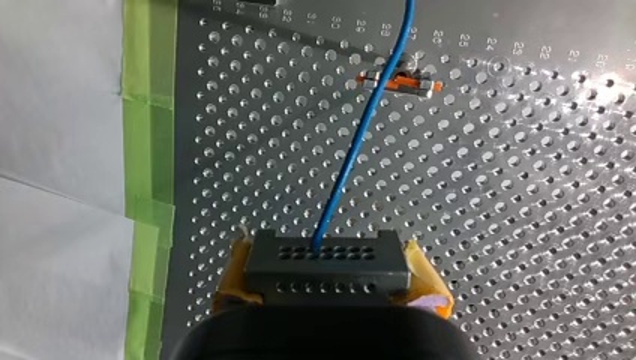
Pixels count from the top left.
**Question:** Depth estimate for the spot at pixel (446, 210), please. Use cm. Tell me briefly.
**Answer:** Roughly 39.0 cm from the viewpoint.

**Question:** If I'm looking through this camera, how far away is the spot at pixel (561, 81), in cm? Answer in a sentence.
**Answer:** It's 34.2 cm away.

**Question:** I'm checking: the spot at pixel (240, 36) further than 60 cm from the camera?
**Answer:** no

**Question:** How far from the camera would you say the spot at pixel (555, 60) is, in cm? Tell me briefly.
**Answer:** 33.9 cm, roughly.

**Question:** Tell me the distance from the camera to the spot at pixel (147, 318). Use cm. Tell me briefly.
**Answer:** Somewhere near 48.9 cm.

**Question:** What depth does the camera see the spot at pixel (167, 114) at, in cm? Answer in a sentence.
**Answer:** I'd estimate 41.0 cm.

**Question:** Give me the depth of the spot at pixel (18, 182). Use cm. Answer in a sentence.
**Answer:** It's roughly 47.1 cm from the lens.

